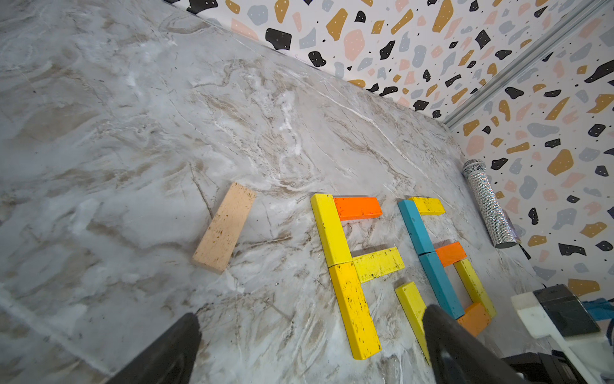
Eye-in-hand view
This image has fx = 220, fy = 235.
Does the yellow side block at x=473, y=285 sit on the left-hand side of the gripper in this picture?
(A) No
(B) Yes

(A)

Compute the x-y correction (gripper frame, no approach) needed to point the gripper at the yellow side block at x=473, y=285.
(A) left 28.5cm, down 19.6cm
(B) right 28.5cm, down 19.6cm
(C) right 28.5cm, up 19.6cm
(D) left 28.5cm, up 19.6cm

(B)

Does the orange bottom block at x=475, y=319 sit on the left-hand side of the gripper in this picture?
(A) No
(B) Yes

(A)

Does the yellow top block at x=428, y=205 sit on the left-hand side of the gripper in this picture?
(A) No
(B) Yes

(A)

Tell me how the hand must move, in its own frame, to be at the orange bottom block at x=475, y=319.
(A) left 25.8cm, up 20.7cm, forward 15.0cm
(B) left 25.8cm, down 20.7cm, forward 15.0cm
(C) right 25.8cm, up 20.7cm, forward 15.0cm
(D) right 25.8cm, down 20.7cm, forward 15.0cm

(D)

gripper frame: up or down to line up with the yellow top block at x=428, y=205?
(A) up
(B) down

(B)

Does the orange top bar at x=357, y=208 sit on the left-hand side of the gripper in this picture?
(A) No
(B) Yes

(A)

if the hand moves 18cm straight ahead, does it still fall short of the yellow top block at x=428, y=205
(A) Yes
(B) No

(A)

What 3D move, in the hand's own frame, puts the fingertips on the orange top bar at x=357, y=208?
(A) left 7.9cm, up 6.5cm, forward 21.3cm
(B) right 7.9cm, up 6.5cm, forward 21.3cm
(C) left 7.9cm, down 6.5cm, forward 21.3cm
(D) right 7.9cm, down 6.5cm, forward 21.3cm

(D)

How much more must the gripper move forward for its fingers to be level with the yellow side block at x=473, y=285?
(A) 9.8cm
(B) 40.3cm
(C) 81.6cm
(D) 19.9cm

(D)

